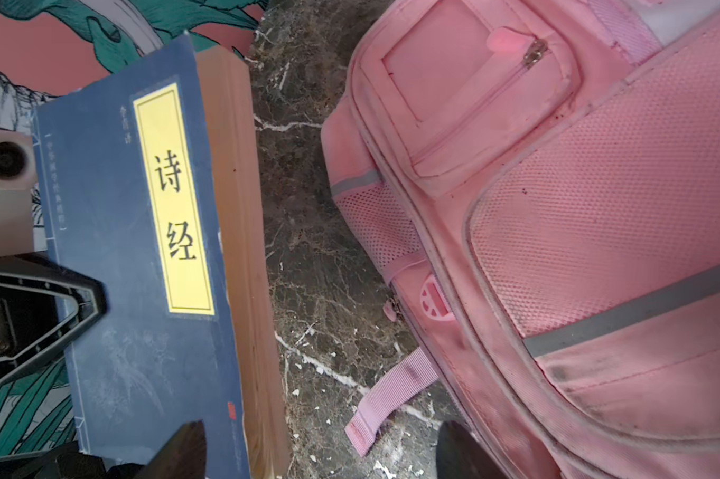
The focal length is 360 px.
Direction to move the gripper sideways, toward the blue book at pixel [122, 136]: left.
The vertical direction in the image that takes the gripper away from the bag at pixel [576, 130] is down.
the way the yellow label at pixel [157, 108] has to move sideways to be horizontally centred in the shot: right.
